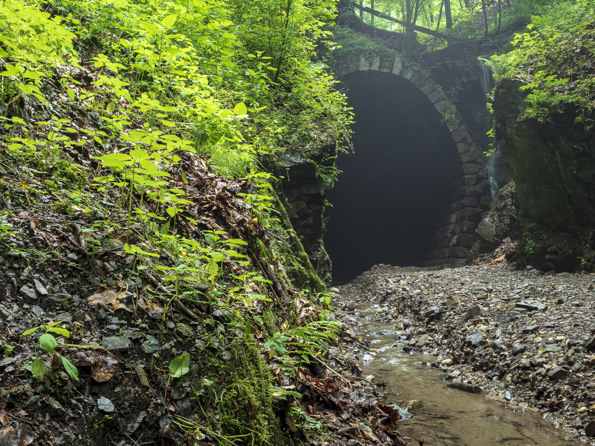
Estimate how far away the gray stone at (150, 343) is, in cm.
167.4
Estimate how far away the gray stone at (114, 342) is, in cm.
158.9
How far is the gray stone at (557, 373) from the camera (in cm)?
410.2
